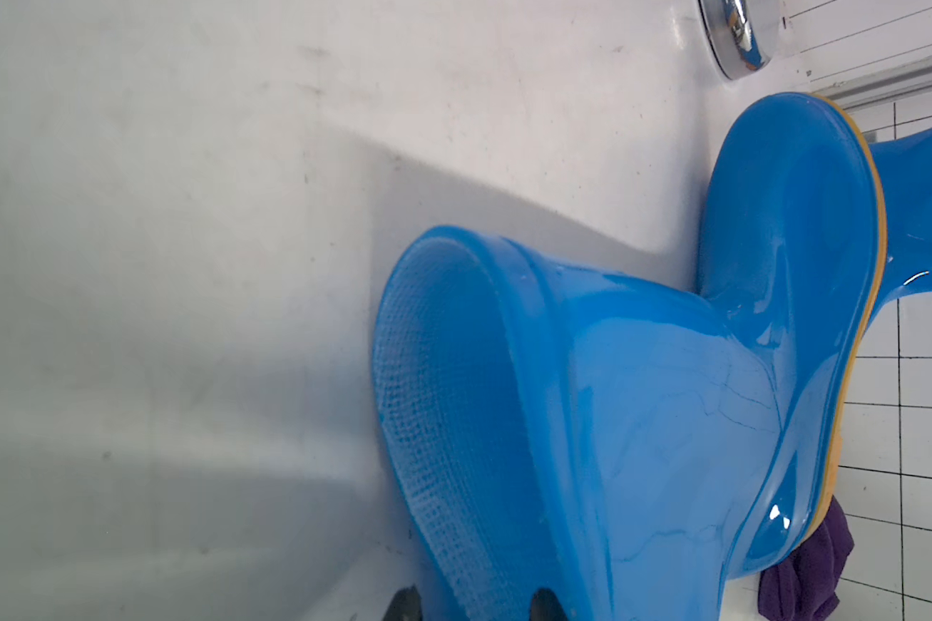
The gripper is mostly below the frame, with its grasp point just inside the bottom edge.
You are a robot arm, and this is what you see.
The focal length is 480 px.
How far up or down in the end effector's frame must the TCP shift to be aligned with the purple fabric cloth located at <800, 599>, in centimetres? down: 26.7
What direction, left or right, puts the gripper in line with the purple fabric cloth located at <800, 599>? right
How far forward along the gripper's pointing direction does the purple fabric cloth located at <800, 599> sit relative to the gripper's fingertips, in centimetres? 19.5
